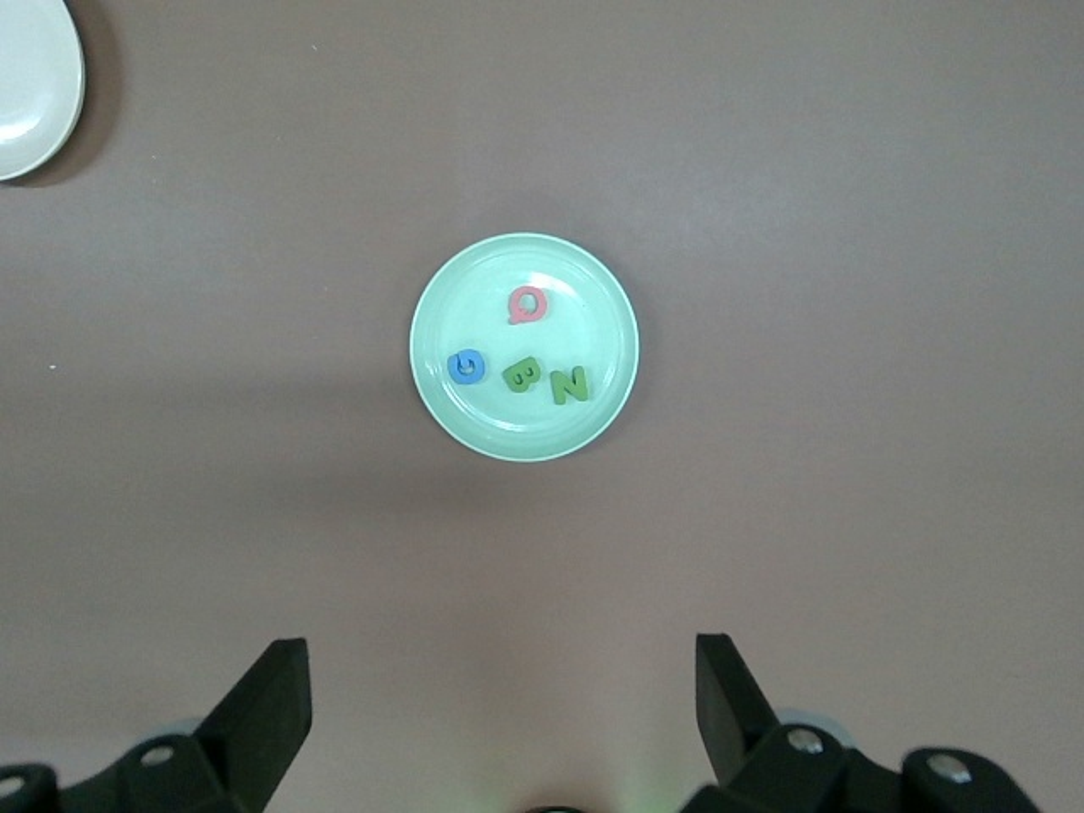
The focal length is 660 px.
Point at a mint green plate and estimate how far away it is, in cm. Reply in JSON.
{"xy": [525, 339], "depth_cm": 58.6}
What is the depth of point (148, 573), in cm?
64.6
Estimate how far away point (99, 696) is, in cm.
67.3
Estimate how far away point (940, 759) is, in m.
0.096
